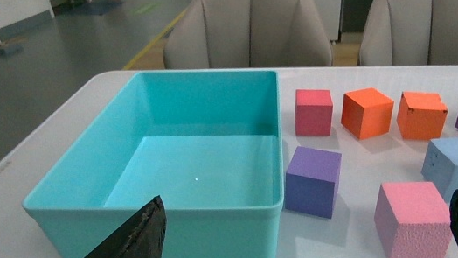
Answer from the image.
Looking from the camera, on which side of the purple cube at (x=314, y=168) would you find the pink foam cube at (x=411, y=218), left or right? right
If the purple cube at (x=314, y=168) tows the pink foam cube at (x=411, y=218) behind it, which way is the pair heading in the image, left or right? left
